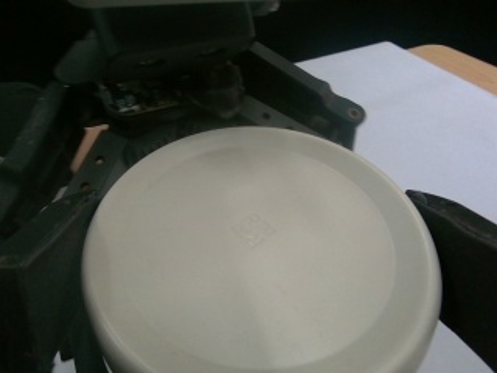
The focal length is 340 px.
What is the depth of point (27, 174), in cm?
10.1
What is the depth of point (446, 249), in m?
0.074
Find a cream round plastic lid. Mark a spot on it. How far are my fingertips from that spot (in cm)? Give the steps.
Where the fingertips would meet: at (245, 205), depth ≈ 11.2 cm
Cream round plastic lid: at (261, 268), depth ≈ 6.9 cm
Forward = object depth − fingertip depth = 6.9 − 11.2 = -4.3 cm
Right of the fingertips ≈ 0.0 cm
Down from the fingertips ≈ 1.0 cm
Straight-line distance = √(forward² + right² + down²) = √((-4.3)² + 0.0² + 1.0²) = 4.4 cm
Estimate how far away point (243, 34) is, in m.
0.091
